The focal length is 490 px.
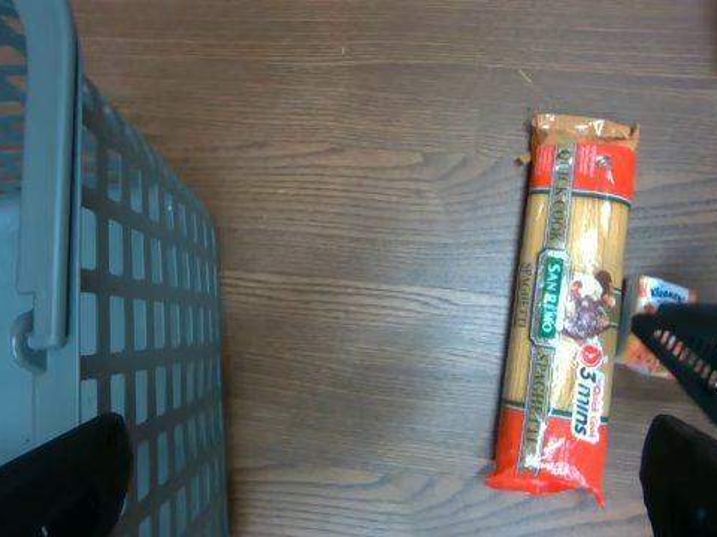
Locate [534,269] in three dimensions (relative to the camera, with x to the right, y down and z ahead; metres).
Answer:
(0.146, 0.001, 0.398)

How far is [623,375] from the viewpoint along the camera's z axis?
15.83 inches

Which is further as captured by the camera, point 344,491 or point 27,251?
point 344,491

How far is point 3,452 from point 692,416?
1.942 ft

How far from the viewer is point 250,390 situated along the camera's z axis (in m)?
0.434

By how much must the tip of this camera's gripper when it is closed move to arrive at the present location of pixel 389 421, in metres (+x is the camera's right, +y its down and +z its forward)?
(0.023, 0.098, 0.323)

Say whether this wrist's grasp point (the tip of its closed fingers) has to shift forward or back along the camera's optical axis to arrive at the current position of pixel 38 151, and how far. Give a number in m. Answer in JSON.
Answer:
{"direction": "forward", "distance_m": 0.078}

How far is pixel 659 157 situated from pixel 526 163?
4.69 inches

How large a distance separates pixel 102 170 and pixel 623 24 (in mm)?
462

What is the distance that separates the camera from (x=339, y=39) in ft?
1.531

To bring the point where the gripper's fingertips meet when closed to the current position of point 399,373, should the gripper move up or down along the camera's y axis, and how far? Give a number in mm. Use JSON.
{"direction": "down", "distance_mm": 58}

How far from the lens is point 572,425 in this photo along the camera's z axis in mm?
364

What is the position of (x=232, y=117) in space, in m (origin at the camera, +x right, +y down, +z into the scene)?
(-0.120, -0.144, 0.467)

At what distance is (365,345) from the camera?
42.8 cm

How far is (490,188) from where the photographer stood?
434mm

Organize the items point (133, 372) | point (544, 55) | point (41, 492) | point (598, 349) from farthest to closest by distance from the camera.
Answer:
point (544, 55), point (598, 349), point (133, 372), point (41, 492)

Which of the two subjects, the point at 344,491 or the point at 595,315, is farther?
the point at 344,491

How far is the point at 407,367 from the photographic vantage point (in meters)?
0.422

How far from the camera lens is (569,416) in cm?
36.5

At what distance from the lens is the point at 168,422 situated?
290 mm

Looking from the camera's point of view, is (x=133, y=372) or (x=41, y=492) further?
(x=133, y=372)

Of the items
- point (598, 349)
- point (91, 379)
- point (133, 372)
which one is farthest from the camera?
point (598, 349)

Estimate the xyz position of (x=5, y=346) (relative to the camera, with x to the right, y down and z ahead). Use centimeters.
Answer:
(-31.8, 7.1, 44.8)

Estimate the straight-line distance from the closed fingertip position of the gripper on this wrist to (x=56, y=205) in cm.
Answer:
14.3

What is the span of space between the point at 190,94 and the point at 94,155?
10.48 inches

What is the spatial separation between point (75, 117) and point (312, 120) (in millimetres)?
296

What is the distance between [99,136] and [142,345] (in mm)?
108
